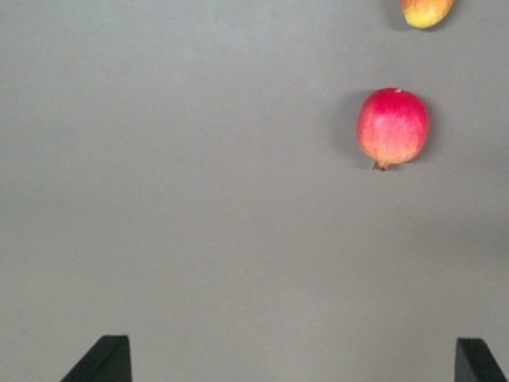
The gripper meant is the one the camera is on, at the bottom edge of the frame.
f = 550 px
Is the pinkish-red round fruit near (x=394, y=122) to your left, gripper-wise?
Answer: no
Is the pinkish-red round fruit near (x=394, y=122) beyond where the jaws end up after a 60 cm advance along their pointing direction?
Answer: no
